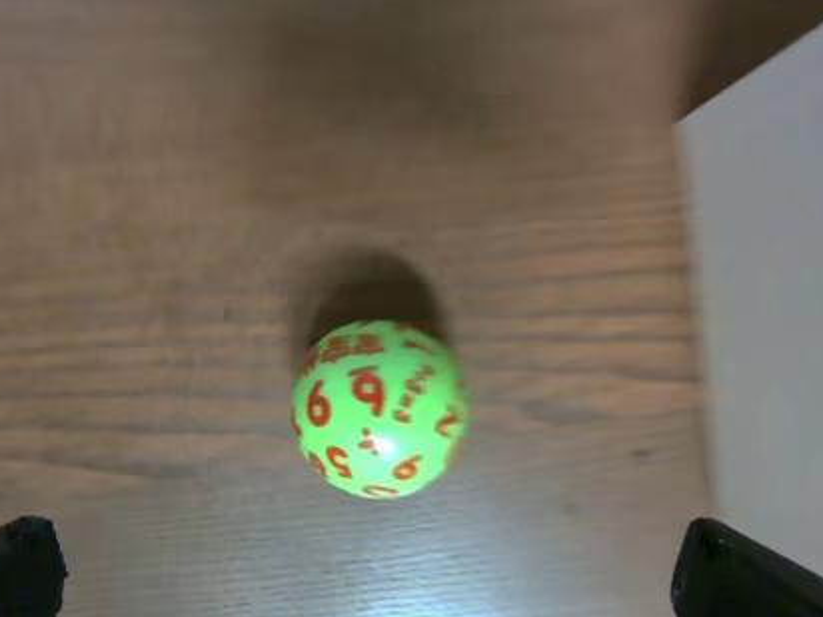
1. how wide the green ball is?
6.1 centimetres
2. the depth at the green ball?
21.8 centimetres
